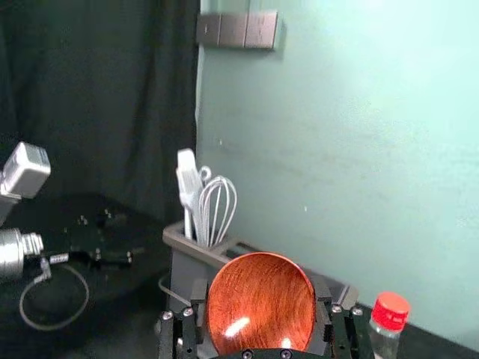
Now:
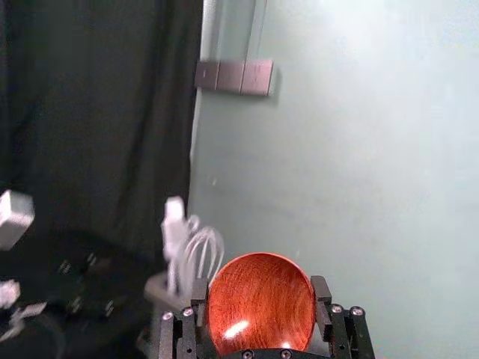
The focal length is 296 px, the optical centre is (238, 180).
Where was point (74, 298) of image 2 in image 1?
[95, 248]
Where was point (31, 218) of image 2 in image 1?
[48, 168]
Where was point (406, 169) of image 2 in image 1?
[414, 121]
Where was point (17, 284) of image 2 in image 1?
[39, 236]
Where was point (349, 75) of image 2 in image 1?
[359, 24]
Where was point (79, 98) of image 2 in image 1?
[79, 57]
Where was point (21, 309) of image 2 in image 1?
[46, 258]
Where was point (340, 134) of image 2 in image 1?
[348, 88]
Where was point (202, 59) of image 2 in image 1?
[203, 12]
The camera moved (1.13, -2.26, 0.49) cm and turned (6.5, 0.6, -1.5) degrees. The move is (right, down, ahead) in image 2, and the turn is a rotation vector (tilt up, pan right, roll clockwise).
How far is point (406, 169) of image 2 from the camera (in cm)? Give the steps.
Same point in image 1: (414, 121)
Lens distortion: small
With the camera's turn undone = (414, 121) rotated by (-6.5, -0.6, 1.5) degrees = (408, 160)
Parallax in y = 160 - 169 = -9 px, too small to triangulate
Estimated depth: about 71.8 cm
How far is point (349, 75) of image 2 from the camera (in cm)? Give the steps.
Same point in image 1: (359, 24)
Lens distortion: small
With the camera's turn undone = (359, 24) rotated by (-6.5, -0.6, 1.5) degrees = (353, 68)
Parallax in y = 68 - 75 = -7 px, too small to triangulate
Estimated depth: about 75.8 cm
